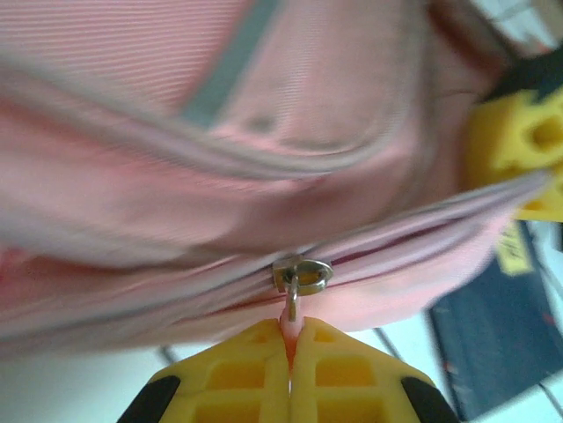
Find the distance between point x=545, y=244 and the camera. Round it.
About 0.33 meters from the camera.
distance camera point x=536, y=407
Round it.
Around 0.25 meters.
Say which is nearer to the lens: point x=463, y=147 or point x=151, y=268.
Going with point x=151, y=268.
Which sits further from the lens, point x=493, y=224 or point x=537, y=292?
Point x=537, y=292 is farther.
